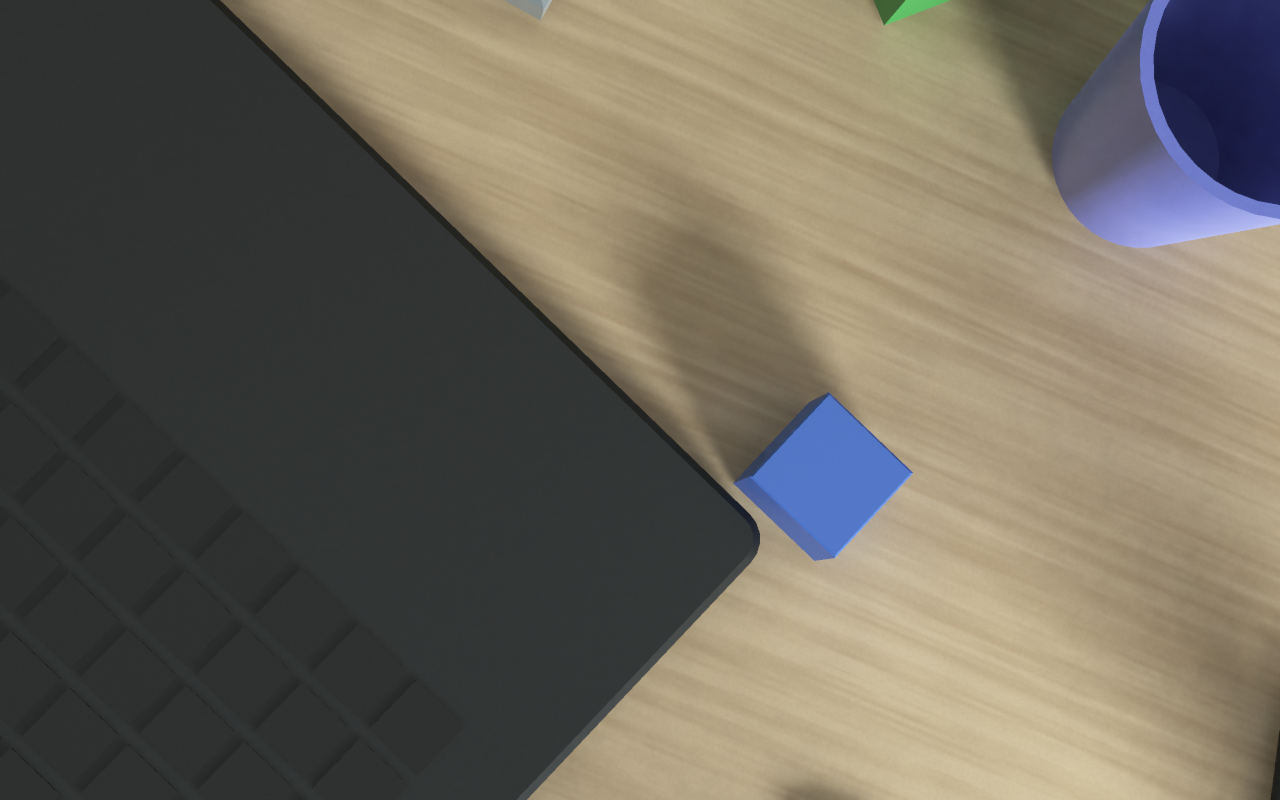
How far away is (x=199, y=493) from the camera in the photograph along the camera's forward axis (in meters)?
0.578

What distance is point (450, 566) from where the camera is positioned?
22.99 inches

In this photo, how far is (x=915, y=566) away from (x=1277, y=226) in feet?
0.425

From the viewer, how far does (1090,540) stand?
0.616 metres

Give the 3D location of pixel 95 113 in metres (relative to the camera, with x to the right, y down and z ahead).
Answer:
(-0.130, -0.069, 0.585)

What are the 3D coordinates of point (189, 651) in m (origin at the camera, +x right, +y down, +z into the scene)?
(-0.106, 0.059, 0.575)

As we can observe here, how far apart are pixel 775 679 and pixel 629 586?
46 mm

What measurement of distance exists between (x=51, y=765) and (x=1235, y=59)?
0.329 metres

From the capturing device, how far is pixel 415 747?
578 millimetres

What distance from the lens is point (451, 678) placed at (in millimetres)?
582

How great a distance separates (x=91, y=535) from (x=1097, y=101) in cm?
25.6

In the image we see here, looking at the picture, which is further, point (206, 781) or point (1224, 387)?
point (1224, 387)

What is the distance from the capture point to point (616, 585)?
23.14 inches

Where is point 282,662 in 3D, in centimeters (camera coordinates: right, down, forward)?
(-8.4, 6.2, 57.8)

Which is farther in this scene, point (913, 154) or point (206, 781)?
point (913, 154)

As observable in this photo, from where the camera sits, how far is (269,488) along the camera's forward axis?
58.1 cm

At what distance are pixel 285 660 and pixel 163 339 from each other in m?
0.082

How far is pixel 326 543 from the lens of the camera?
0.581m

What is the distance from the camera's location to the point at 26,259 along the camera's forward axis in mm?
580

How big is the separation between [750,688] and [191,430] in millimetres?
150

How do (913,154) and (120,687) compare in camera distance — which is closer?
(120,687)
